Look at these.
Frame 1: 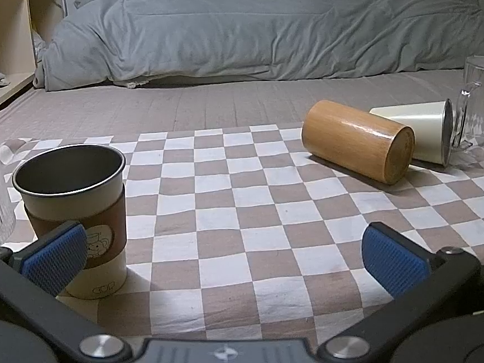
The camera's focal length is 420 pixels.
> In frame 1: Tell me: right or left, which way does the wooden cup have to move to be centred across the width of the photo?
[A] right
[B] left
B
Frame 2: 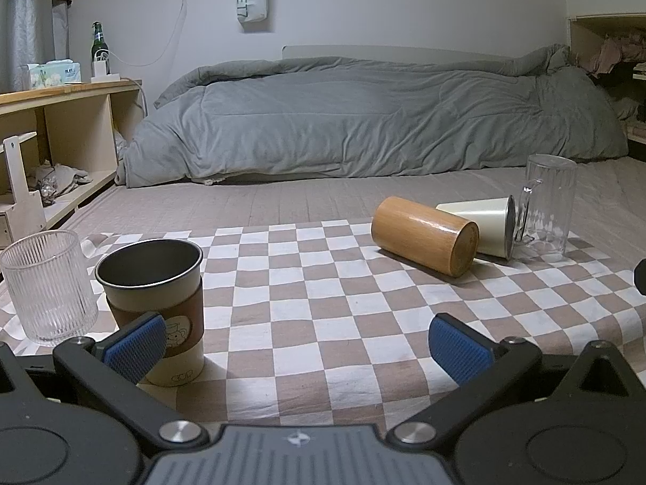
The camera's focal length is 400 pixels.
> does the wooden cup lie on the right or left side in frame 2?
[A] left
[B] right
B
